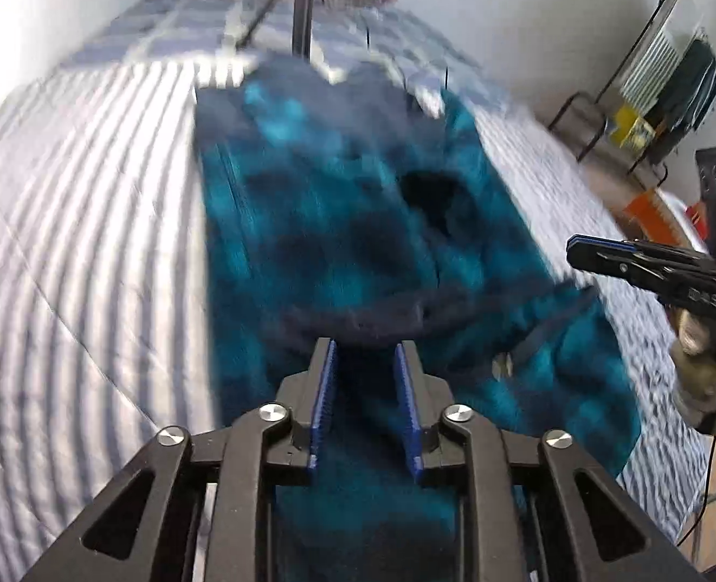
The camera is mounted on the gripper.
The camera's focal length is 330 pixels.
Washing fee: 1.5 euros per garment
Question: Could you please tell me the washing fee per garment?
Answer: The washing fee is 1.5 euros per garment.

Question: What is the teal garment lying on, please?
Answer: On striped fabric

Question: I want to know how far the point @ (x=302, y=14) is from the camera.
Answer: About 34.0 centimetres

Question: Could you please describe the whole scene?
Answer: A teal and dark plaid garment lies spread out on striped fabric, with the two dark jaws of a gripper in front of it. Part of another dark gripper reaches in from the right. In the blurry background there is a rack with dark cloth hanging on it, along with some yellow and orange items.

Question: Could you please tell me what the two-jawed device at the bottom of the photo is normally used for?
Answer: Gripping and holding objects

